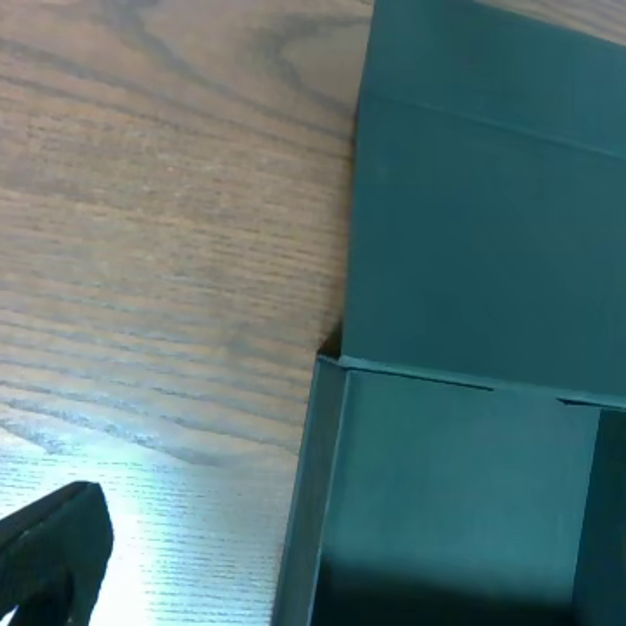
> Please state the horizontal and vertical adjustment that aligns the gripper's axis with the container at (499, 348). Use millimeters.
It's 70 millimeters to the right and 72 millimeters down in the gripper's frame.
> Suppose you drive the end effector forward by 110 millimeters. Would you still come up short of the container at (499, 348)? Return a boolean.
true
